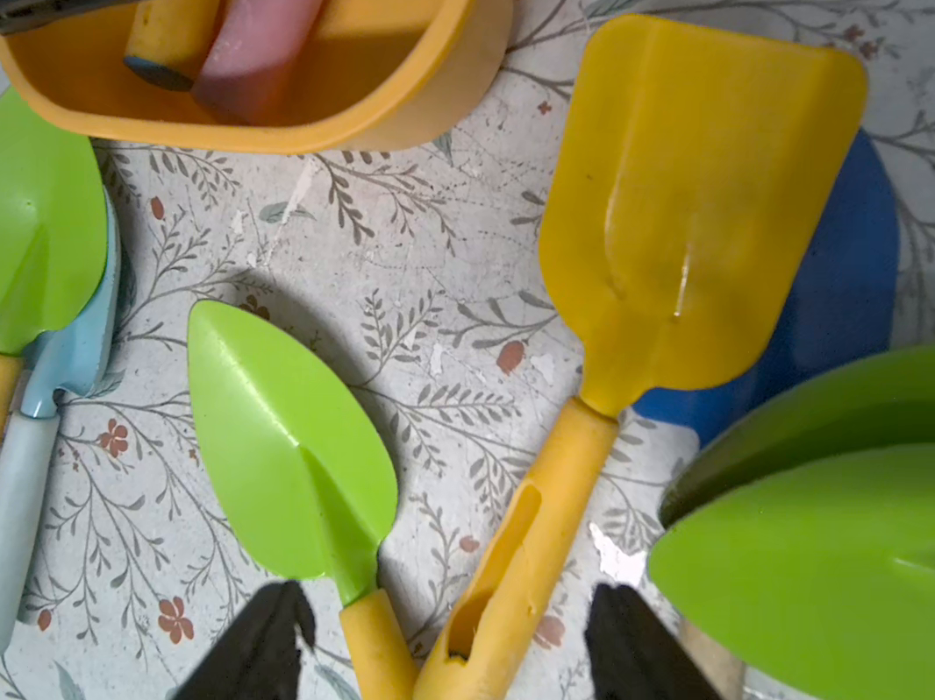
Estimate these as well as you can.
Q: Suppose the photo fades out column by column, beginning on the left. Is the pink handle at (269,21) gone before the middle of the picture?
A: Yes.
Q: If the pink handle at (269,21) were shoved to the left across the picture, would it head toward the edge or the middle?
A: The edge.
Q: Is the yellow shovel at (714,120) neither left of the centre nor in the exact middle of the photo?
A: Yes.
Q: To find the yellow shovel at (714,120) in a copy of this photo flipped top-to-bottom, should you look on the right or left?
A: Right.
